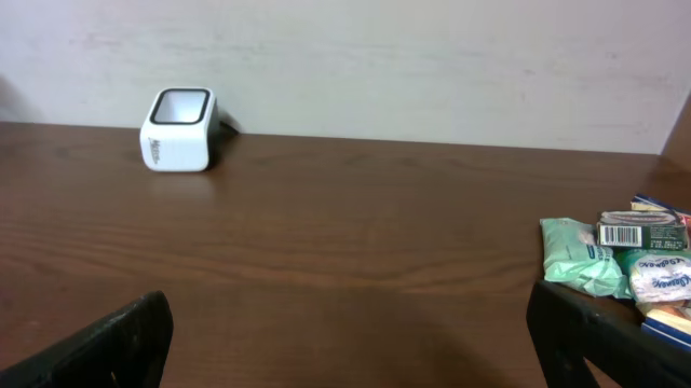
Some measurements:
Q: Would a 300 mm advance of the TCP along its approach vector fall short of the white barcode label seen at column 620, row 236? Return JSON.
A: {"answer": false}
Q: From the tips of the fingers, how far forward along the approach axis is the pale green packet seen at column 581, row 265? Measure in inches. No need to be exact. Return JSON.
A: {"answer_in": 8}
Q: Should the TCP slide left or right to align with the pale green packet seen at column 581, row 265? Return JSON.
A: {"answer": "right"}
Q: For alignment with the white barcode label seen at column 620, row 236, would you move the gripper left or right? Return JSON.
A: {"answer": "right"}
